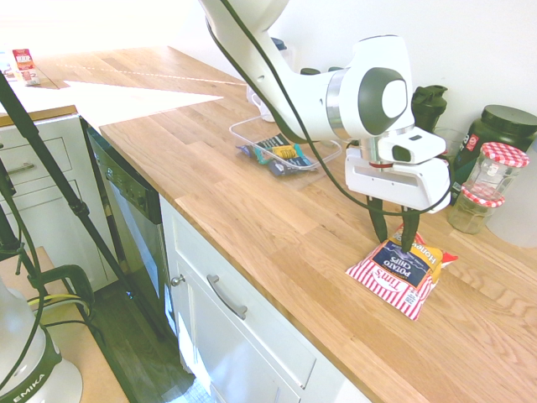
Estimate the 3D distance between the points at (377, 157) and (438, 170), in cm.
8.8
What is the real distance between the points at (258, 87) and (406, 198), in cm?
28.3
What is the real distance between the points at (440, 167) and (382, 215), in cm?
16.6
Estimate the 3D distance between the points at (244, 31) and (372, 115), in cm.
18.2
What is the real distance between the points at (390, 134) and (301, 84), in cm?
15.1
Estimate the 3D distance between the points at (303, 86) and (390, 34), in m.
0.136
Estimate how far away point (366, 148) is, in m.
0.515
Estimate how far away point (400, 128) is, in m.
0.481
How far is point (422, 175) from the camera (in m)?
0.460
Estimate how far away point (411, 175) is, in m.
0.490
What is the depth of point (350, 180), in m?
0.622
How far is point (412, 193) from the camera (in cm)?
49.6
